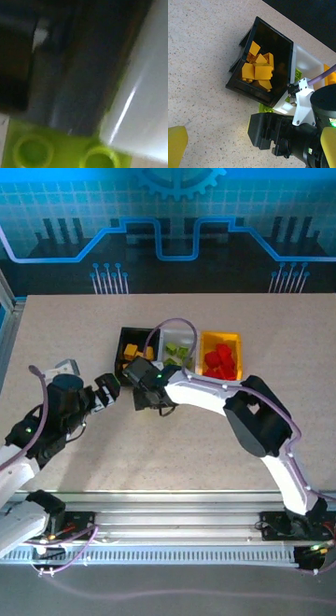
> Looking at this photo, what's the depth of the lime green lego at column 65, row 165, in cm?
It's 7.8cm away.
> distance camera point column 78, row 48
[cm]
The depth is 5.2cm.
> what is distance of point column 55, row 152 to the camera
[cm]
The camera is 7.8cm from point column 55, row 152.
